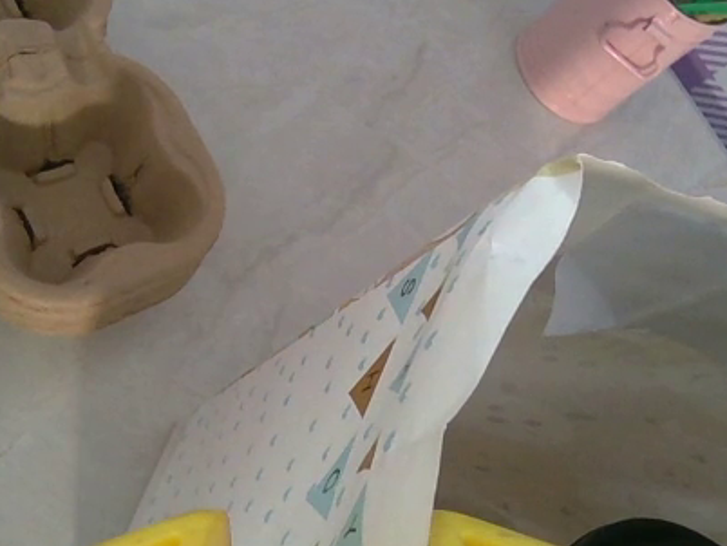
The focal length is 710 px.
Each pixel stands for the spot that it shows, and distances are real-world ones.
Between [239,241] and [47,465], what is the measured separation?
15.0cm

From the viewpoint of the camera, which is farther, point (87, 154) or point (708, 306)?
point (87, 154)

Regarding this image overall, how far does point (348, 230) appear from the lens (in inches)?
16.54

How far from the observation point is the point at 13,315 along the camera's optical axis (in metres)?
0.267

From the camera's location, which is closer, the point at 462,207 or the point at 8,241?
the point at 8,241

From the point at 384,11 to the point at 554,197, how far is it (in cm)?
43.0

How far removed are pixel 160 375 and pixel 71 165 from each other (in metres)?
0.107

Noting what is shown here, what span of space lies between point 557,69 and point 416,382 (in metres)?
0.475

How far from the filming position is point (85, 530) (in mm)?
300

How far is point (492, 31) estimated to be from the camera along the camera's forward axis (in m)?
0.548

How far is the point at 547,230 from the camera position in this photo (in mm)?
106

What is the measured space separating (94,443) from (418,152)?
270 mm

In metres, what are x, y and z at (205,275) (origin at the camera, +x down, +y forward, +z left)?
(0.001, 0.369, 0.083)

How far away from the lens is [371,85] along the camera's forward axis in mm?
471

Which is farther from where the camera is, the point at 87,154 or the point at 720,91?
the point at 720,91

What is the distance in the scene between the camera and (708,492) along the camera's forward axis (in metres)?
0.229

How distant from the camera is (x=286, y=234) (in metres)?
0.400

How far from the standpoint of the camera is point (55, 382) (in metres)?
0.316

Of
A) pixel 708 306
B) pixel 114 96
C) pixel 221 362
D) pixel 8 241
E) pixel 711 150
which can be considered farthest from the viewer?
pixel 711 150

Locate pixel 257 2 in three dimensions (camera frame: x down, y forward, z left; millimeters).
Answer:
(-174, 454, 68)

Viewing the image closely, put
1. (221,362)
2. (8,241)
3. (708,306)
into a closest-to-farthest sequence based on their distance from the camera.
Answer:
(708,306), (8,241), (221,362)

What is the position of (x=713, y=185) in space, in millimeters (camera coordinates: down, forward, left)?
(-72, 603, -288)

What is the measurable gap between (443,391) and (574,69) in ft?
1.551
